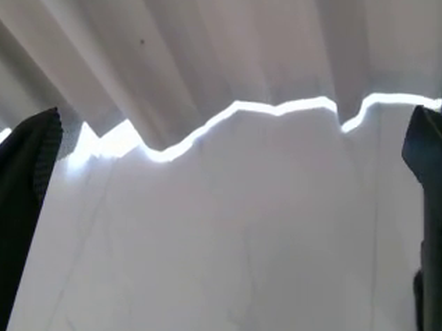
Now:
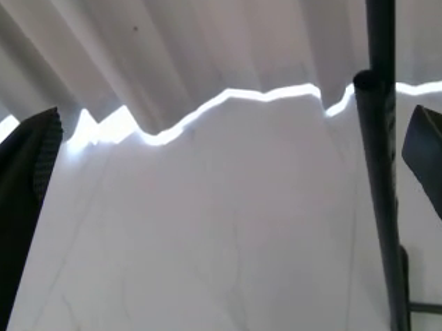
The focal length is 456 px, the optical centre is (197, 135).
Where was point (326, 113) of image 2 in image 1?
[342, 128]
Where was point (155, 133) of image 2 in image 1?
[161, 149]
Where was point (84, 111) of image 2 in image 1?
[85, 124]
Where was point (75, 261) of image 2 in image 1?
[79, 284]
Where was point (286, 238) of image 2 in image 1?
[302, 261]
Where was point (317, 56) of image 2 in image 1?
[333, 68]
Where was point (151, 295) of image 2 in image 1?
[159, 322]
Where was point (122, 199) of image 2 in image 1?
[127, 216]
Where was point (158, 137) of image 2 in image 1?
[164, 153]
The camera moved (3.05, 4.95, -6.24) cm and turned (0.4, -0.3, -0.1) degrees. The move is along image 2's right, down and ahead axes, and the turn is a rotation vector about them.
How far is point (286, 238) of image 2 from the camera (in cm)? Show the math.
In image 1: (302, 261)
Lens distortion: small
Without the rotation = (302, 261) rotated by (-0.4, 0.3, 0.1) degrees = (305, 265)
Shift in y = 265 - 238 = 27 px
Pixels from centre = 265 - 135 = 130 px
Depth = (focal length * move down - pixels from centre * move ahead) / shift = (456 * 4.95 - 130 * (-6.24)) / 27 = (2257.2 - (-811.2)) / 27 = 3068.4 / 27 = 113.6 cm
